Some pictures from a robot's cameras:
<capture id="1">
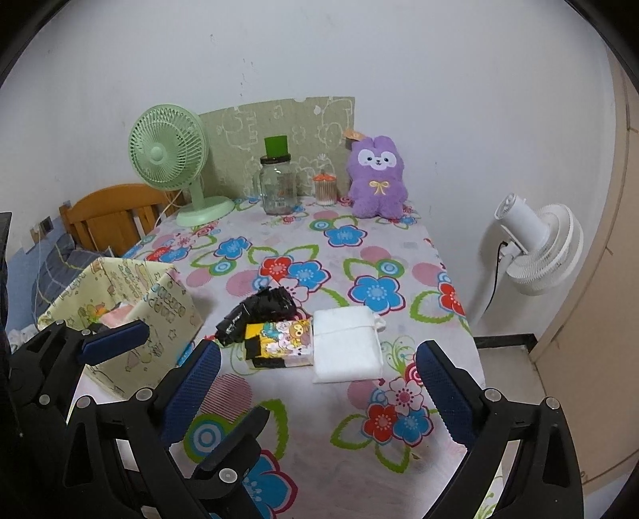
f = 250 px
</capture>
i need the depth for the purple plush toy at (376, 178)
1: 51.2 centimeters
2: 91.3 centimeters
1
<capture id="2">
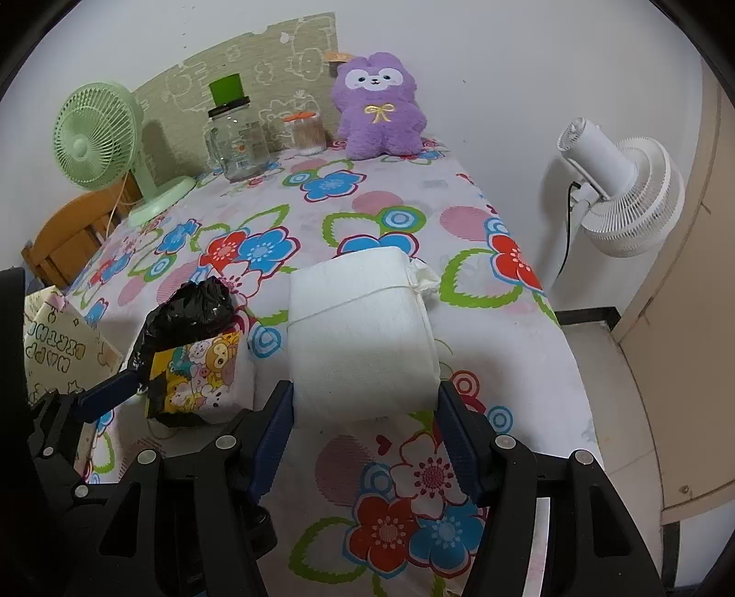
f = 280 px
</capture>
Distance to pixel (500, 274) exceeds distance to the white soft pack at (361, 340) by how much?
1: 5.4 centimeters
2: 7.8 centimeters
2
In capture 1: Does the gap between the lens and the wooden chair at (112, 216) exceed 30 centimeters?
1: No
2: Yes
2
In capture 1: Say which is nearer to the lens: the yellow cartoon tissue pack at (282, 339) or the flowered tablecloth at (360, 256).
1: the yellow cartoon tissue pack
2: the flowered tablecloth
1
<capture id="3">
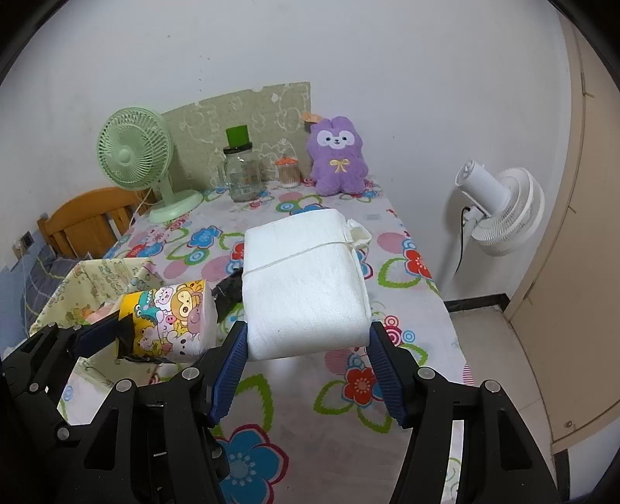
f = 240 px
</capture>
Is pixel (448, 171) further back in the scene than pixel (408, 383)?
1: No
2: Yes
2
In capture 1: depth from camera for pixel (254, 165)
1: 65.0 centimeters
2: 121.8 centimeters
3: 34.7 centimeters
1
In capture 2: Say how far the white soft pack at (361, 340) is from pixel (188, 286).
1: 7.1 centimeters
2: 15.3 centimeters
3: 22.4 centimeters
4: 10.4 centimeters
2
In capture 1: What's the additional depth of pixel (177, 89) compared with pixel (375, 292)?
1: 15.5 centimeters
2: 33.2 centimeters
1
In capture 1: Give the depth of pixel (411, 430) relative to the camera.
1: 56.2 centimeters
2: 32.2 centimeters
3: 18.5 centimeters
3
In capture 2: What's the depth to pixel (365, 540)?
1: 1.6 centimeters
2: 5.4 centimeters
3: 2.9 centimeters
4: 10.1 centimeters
4
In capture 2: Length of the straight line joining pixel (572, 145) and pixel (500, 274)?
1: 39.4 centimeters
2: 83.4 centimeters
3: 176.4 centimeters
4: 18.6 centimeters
1
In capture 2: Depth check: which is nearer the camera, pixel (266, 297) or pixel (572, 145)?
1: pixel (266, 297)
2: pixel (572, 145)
1
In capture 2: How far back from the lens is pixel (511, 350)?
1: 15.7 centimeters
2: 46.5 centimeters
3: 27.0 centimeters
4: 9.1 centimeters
1
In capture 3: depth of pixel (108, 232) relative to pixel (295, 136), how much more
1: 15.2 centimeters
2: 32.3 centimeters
1
